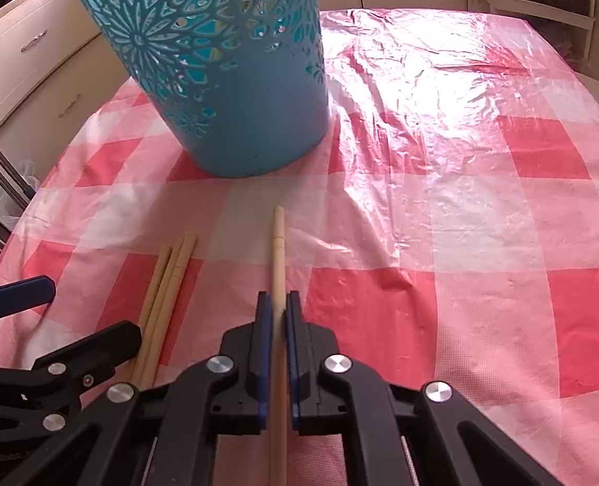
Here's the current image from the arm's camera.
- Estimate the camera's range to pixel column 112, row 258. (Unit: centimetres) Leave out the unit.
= 17.1
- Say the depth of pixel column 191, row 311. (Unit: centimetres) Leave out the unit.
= 14.0
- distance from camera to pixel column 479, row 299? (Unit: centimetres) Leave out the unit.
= 11.4
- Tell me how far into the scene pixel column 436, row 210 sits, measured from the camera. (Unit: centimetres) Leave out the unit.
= 14.2
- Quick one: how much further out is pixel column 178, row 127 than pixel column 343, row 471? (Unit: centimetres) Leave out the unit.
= 6.8
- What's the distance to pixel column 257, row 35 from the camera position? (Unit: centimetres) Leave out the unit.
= 11.3
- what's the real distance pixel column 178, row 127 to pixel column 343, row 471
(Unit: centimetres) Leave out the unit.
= 17.8
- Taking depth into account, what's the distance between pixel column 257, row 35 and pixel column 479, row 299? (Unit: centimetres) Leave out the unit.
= 14.2
